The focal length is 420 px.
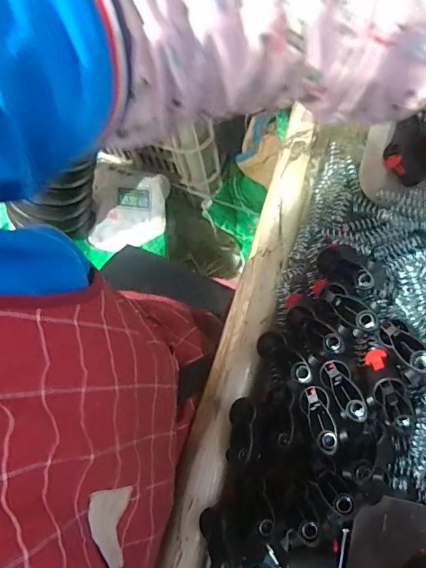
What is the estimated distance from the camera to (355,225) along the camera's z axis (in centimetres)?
46.8

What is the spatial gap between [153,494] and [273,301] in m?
0.213

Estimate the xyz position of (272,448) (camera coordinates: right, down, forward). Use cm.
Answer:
(5.5, 15.0, 35.5)

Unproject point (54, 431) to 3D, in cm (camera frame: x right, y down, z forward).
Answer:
(-8.5, 8.5, 24.1)

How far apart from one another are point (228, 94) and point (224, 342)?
246mm

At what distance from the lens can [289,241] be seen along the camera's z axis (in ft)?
1.496

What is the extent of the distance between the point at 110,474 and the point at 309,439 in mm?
171

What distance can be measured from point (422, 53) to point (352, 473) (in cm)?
30.3

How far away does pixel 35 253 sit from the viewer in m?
0.251

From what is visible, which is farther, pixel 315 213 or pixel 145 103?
pixel 315 213

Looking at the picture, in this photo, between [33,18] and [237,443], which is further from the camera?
[237,443]

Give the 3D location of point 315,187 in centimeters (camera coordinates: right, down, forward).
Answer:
(12.3, -10.3, 49.4)

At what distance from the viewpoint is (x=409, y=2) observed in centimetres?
23.2

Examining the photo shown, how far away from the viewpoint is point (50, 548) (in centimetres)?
22.0

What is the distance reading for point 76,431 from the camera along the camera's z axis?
0.841ft

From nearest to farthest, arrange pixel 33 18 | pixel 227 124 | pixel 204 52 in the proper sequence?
1. pixel 33 18
2. pixel 204 52
3. pixel 227 124

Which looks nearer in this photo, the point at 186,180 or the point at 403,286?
the point at 403,286

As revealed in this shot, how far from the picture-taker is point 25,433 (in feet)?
0.732

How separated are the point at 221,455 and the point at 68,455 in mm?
165

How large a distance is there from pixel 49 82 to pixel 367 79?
16.5 cm

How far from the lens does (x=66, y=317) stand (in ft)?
0.884

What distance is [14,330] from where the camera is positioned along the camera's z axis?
9.15 inches

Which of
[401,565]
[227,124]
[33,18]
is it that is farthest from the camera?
[227,124]
